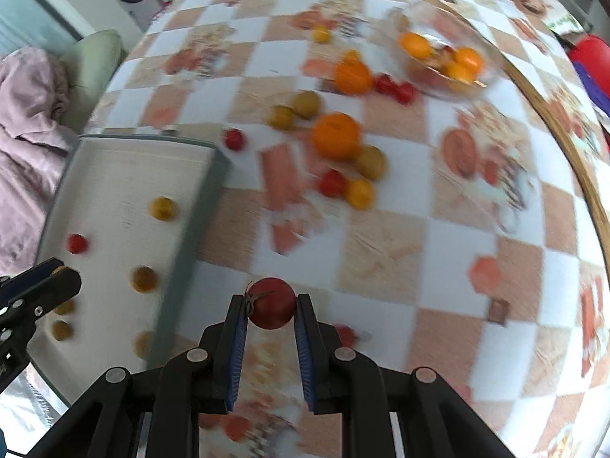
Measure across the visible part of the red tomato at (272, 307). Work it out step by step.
Actual span ≈ 2.4 cm
Edge pixels: (268, 277), (275, 329)
Apparent span = √((275 − 268)² + (329 − 277)²) = 52 px
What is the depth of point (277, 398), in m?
0.176
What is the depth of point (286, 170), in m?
0.217
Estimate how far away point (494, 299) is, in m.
0.150
